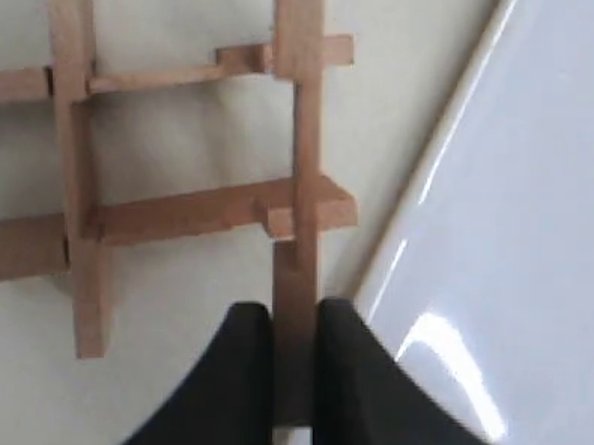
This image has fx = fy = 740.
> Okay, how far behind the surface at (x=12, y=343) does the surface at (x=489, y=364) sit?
0.026 m
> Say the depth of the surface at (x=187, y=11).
0.154 m
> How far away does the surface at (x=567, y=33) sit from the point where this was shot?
0.172 m
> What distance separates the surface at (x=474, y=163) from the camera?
0.175 m
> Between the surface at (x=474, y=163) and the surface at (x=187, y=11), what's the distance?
0.075 m
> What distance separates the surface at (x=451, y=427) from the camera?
0.080 m
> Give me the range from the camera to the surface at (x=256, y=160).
0.166 m
